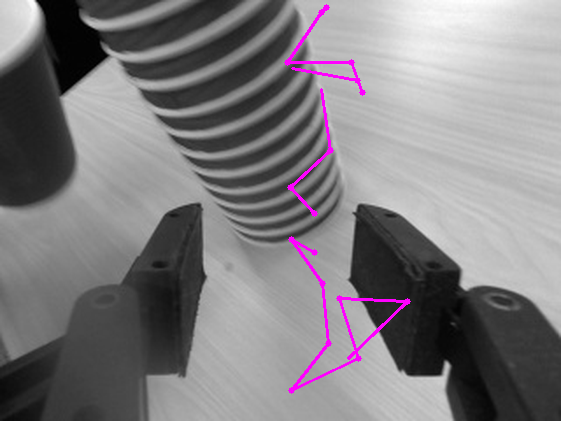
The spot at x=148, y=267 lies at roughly 7.4cm from the camera.
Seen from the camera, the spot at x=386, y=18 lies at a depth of 36.6cm.
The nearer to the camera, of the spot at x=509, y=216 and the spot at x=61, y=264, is the spot at x=509, y=216.
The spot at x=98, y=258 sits 29.0cm from the camera.
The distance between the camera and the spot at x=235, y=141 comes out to 17.6cm.
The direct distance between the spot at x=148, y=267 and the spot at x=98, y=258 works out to 24.8cm.
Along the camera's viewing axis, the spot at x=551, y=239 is 20.7cm out.
